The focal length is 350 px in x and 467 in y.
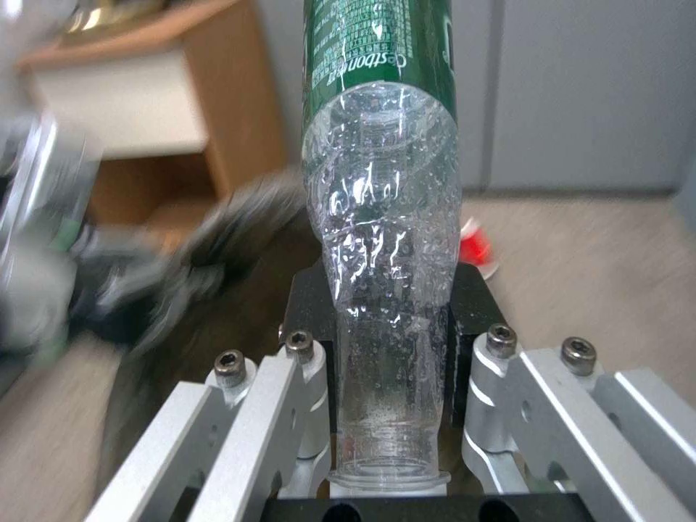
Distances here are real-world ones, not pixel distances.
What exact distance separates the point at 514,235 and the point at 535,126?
21.6 centimetres

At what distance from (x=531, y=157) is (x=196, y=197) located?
0.940 meters

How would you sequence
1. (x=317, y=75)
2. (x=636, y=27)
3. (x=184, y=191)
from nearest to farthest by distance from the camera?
(x=317, y=75)
(x=636, y=27)
(x=184, y=191)

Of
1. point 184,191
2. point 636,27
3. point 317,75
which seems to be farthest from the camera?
point 184,191

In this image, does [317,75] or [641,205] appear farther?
[641,205]

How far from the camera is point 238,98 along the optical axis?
0.793m

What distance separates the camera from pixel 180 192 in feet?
3.495

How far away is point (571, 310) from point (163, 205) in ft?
3.442

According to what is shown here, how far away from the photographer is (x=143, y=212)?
0.973 m

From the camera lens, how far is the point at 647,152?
85.4 centimetres

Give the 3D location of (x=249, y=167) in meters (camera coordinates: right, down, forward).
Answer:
(-0.239, -0.166, 0.846)

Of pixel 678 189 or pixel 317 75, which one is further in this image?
pixel 678 189

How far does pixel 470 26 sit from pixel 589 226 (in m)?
0.448

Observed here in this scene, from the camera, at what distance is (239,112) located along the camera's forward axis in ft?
2.619

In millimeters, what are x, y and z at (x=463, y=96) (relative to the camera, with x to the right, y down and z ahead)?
(284, -304, 876)

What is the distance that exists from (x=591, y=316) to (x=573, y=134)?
1.248 feet

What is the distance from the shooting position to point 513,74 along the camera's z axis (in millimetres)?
817

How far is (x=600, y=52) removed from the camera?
29.58 inches

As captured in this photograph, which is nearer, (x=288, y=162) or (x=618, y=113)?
(x=618, y=113)

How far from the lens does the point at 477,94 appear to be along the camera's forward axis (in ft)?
2.831

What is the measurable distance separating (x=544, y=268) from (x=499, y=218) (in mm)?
166

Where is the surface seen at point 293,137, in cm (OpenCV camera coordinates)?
(-16.3, -27.2, 105.1)

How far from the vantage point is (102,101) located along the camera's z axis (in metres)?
0.709
